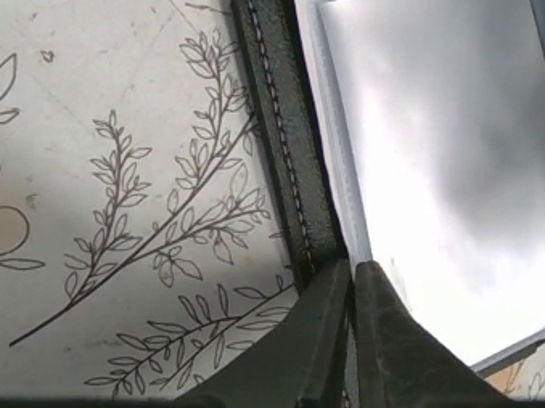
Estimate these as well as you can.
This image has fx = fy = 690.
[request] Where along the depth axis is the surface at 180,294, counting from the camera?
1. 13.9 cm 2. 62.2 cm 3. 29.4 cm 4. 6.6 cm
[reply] 1
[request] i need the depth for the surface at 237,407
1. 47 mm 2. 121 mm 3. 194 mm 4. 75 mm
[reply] 4
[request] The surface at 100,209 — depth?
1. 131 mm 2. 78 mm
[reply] 1
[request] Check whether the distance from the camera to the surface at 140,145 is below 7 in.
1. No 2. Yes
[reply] 2
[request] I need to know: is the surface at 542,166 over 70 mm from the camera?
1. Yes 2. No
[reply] 1
